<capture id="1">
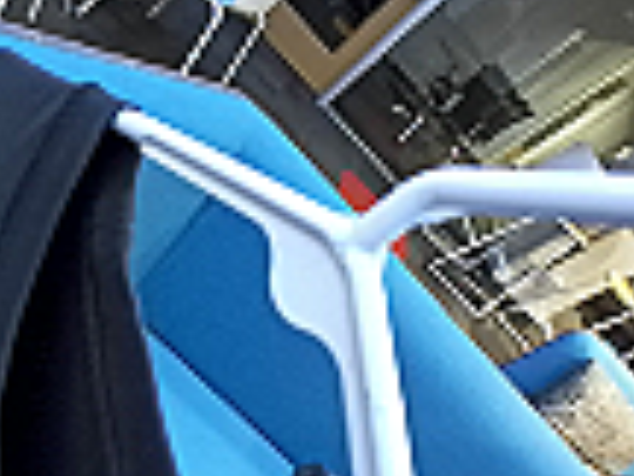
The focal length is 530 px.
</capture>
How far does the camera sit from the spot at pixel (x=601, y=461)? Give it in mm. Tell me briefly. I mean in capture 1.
Close to 1602 millimetres.
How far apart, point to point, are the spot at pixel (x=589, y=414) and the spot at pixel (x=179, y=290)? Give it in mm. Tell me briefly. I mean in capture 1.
Best guess: 1374 millimetres.
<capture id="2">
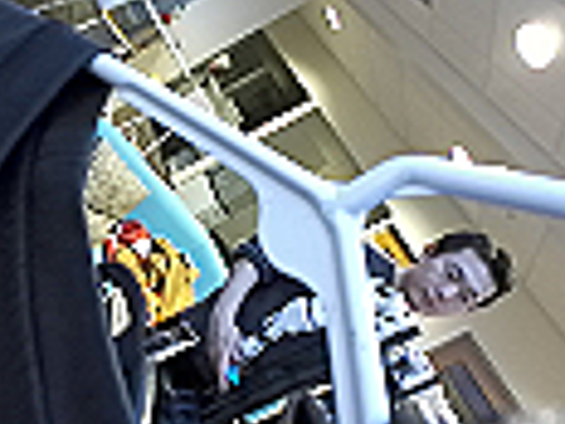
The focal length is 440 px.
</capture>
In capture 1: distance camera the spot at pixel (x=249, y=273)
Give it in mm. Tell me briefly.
About 754 millimetres.
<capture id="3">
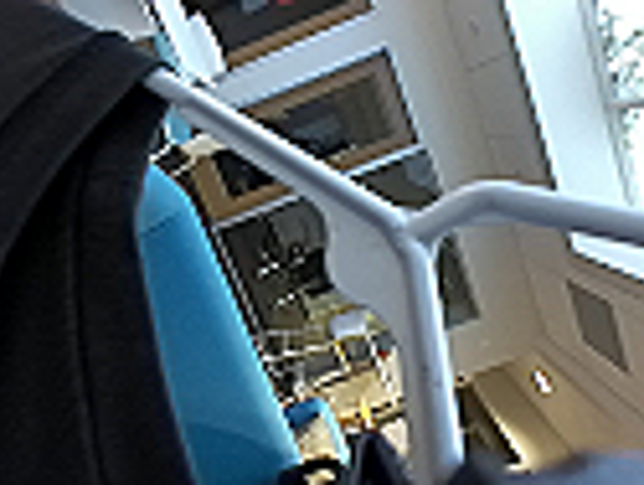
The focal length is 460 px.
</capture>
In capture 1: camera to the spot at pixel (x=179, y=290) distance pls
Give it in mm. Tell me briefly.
The spot at pixel (x=179, y=290) sits about 779 millimetres away.
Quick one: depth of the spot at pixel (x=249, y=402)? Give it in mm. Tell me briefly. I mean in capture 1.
Somewhere near 807 millimetres.
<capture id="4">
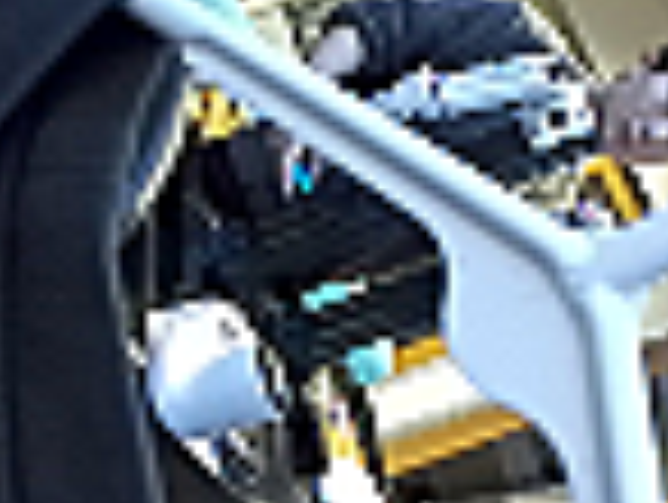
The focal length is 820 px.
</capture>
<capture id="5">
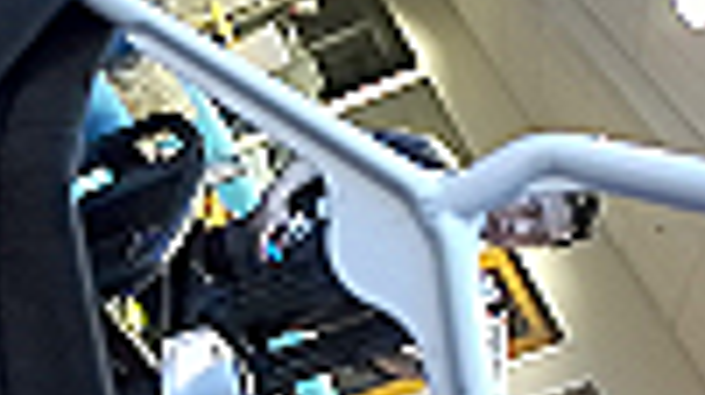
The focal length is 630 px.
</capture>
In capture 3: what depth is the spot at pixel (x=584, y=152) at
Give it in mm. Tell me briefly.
Estimated at 3583 millimetres.
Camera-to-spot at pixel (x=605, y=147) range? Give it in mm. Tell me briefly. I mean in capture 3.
Around 3580 millimetres.
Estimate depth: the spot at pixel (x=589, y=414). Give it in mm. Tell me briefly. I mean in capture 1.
The camera is 1619 millimetres from the spot at pixel (x=589, y=414).
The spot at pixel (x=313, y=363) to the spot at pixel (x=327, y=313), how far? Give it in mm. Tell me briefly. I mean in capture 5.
They're about 122 millimetres apart.
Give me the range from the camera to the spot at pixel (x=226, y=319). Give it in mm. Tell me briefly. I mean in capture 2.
It's roughly 1034 millimetres from the lens.
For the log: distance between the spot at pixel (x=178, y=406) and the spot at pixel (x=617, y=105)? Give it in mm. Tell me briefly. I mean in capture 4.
They're about 942 millimetres apart.
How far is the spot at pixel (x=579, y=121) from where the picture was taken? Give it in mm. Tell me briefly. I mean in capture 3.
I'd say 3543 millimetres.
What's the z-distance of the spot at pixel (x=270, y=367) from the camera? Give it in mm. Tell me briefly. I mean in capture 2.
It's 1025 millimetres away.
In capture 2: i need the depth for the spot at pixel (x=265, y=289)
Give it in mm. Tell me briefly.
About 1101 millimetres.
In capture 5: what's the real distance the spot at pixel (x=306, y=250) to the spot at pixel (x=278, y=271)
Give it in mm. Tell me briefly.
Around 80 millimetres, point to point.
